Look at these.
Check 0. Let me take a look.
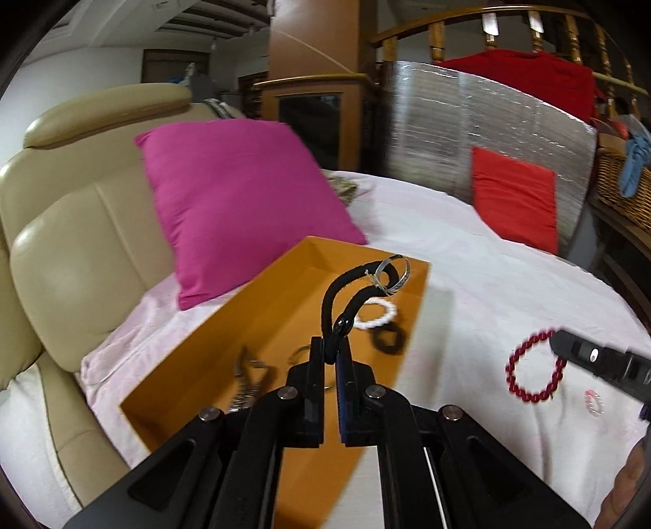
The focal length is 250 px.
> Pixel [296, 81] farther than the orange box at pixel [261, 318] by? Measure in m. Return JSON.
{"value_m": 0.392}
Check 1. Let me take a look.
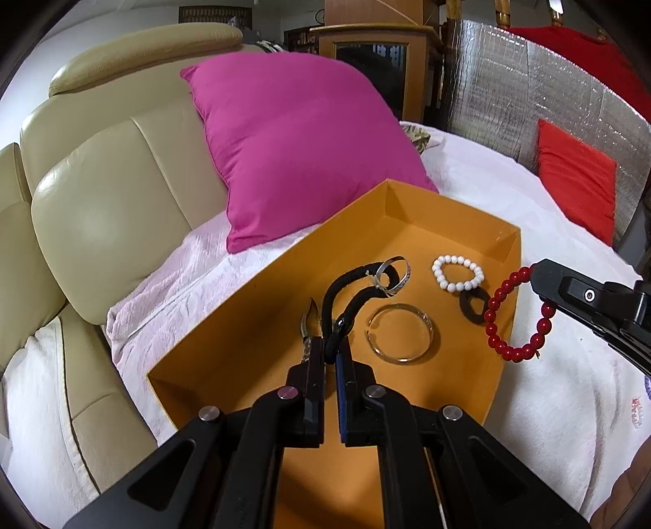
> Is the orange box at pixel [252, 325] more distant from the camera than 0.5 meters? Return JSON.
{"value": false}
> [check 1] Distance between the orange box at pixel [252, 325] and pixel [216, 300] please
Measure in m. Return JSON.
{"value_m": 0.076}
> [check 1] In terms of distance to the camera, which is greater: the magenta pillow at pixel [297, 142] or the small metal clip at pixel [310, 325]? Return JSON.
{"value": "magenta pillow"}
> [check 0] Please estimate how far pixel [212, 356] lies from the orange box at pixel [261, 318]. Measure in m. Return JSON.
{"value_m": 0.090}
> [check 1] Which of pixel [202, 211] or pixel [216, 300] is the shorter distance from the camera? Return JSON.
{"value": "pixel [216, 300]"}
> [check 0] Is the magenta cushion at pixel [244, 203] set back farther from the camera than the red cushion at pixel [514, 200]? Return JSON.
{"value": false}
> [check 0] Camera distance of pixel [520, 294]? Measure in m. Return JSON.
{"value_m": 0.375}
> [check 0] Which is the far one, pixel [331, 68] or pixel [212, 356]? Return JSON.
{"value": "pixel [331, 68]"}
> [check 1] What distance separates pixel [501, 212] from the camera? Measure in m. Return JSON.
{"value_m": 0.421}
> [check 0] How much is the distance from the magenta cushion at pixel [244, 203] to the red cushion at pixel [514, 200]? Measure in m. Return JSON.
{"value_m": 0.905}
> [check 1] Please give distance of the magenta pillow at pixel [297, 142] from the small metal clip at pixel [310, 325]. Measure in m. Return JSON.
{"value_m": 0.220}
